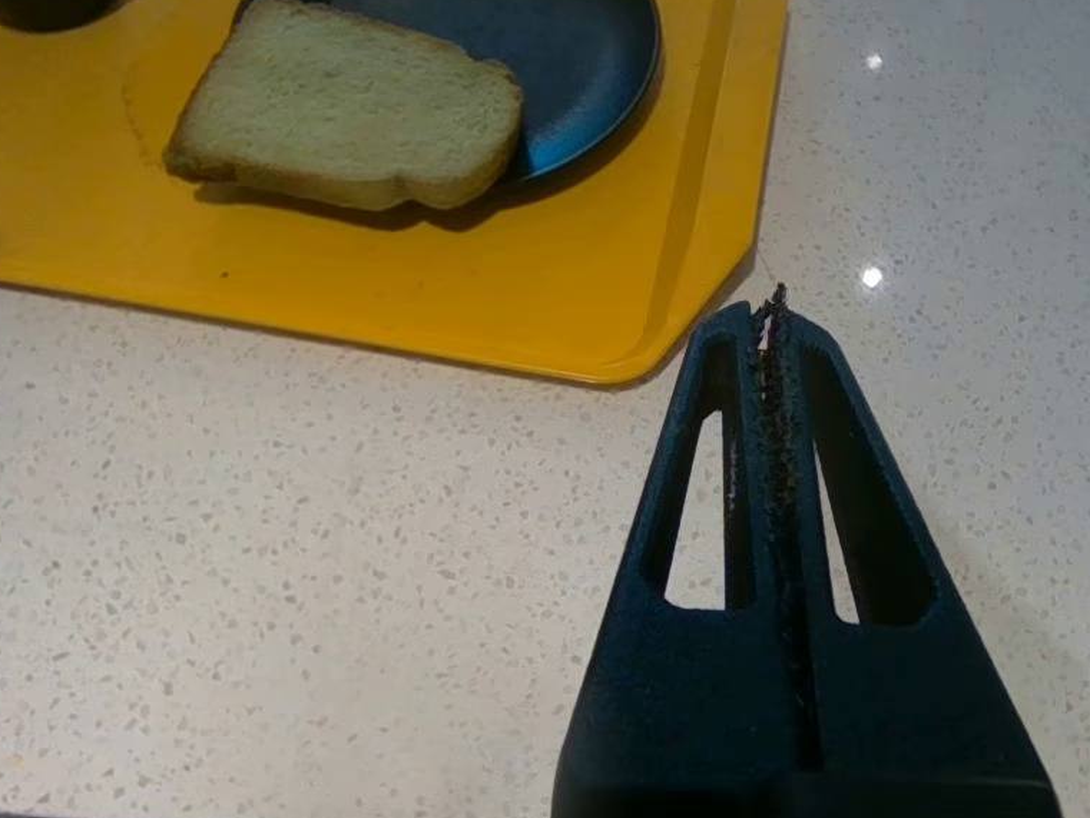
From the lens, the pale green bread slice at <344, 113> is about 39 cm away.
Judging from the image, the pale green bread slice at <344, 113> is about 14 cm long.
